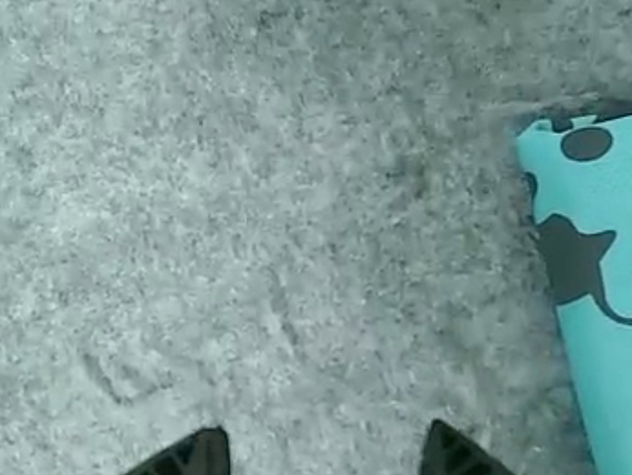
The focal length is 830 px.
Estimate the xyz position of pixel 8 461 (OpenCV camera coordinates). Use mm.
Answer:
(-85, 62, 223)

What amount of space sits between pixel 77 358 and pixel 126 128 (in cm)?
6.2

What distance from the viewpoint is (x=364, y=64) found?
0.691ft

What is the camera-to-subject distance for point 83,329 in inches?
8.49

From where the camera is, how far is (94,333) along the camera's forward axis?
0.708 feet

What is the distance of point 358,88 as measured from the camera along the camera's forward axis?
211 millimetres

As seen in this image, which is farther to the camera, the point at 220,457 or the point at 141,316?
the point at 141,316

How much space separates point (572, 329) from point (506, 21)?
0.077 meters

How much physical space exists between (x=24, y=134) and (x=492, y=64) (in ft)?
0.385

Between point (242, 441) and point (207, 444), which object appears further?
point (242, 441)

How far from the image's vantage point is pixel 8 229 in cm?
21.0

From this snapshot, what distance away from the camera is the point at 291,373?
22.1 centimetres

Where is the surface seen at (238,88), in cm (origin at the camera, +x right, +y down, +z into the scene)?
(-1.9, -3.7, 20.9)

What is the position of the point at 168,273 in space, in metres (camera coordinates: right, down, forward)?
(-0.038, 0.009, 0.213)

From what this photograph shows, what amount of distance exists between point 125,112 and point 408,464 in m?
0.120

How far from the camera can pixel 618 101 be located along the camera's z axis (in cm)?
21.4

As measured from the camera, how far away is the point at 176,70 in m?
0.209

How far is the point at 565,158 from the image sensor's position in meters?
0.201

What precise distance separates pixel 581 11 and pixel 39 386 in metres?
0.167

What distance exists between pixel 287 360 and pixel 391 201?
0.050 meters
